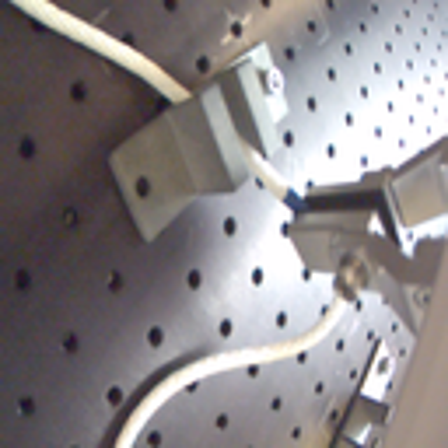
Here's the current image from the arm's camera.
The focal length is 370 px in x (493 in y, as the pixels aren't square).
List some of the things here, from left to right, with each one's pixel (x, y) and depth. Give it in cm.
- white cable: [131, 61], 12.9 cm
- gray metal connector block: [194, 148], 13.7 cm
- small silver metal bracket: [253, 89], 13.5 cm
- white cable: [260, 166], 14.9 cm
- white cable: [274, 351], 16.2 cm
- small silver metal bracket: [369, 411], 22.4 cm

